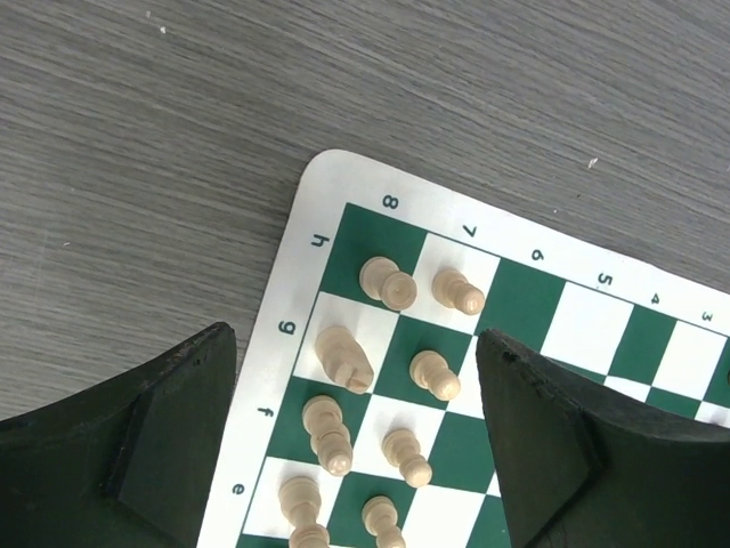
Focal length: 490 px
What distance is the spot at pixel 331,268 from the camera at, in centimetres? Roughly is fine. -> 20
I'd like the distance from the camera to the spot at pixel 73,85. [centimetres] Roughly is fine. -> 17
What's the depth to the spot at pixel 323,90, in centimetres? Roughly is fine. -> 19
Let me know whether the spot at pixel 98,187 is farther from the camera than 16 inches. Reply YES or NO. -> NO
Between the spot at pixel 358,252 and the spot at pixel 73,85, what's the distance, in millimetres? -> 117
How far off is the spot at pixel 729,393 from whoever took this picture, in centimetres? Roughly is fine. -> 27
